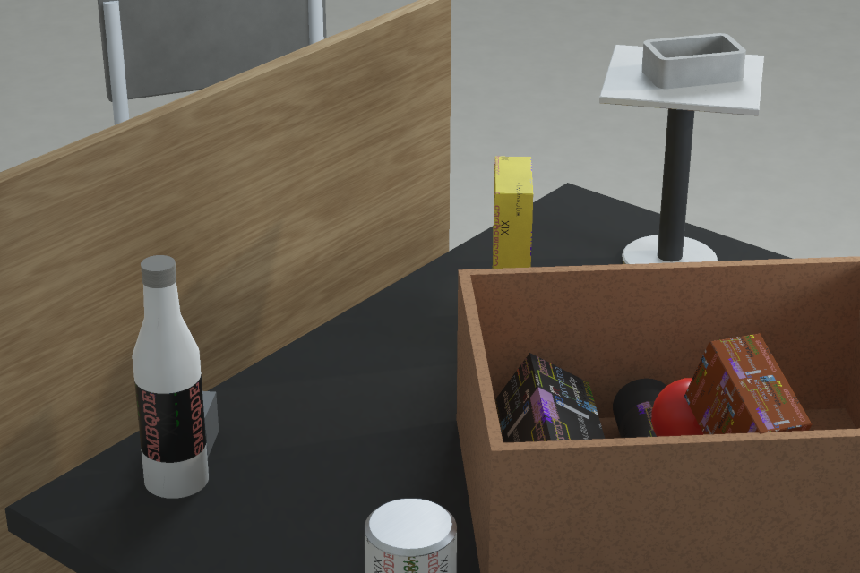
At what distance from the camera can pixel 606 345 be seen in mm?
1649

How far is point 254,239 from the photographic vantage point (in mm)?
2035

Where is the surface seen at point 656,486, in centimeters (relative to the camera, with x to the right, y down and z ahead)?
(18.2, 16.2, 137.6)

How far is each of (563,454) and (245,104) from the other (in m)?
0.754

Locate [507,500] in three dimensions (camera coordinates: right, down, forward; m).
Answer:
(0.062, 0.172, 1.372)

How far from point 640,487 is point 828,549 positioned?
178 mm

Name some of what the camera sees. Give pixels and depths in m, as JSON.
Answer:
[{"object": "bottle", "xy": [168, 389], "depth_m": 1.519}]

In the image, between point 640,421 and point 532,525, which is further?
point 640,421

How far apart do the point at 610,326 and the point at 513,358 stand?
9.8 cm

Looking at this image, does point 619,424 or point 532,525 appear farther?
point 619,424

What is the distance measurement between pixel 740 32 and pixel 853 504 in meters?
3.987

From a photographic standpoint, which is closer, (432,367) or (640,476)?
(640,476)

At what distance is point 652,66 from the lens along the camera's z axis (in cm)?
184.4

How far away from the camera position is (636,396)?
1.620 meters

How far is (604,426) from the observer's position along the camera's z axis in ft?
5.501

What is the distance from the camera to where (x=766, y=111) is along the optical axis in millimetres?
4692

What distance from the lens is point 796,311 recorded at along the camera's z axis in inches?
64.80

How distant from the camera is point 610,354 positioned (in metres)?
1.654
